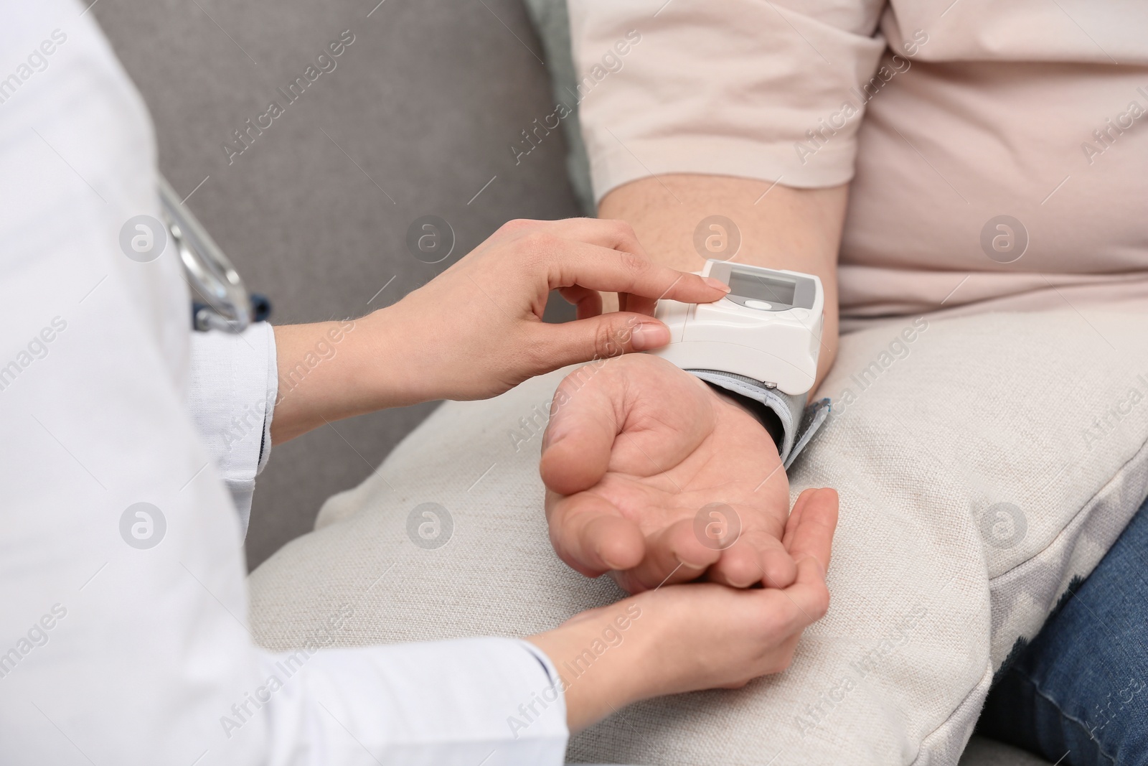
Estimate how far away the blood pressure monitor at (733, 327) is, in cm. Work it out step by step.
Edge pixels: (656, 313), (821, 337)
True size ≈ 7.1 cm
Size in pixels = √((821 - 656)² + (337 - 313)²) = 167 px
Focal length ≈ 3580 px
Distance = focal length × true size / size in pixels = 3580 × 7.1 / 167 = 152.2 cm
